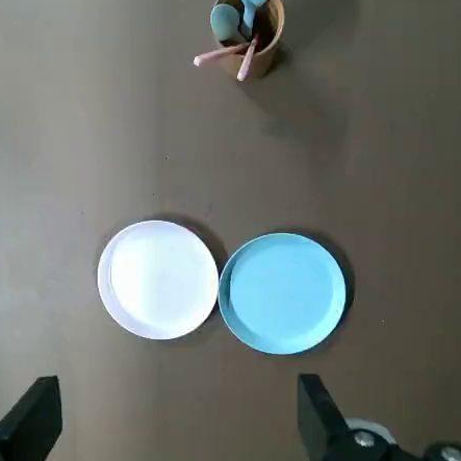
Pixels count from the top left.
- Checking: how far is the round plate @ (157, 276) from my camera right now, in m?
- 0.616 m
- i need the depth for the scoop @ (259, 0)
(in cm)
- 42.6 cm
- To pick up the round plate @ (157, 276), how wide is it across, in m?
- 0.182 m
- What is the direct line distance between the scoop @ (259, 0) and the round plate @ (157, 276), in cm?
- 38.7 cm
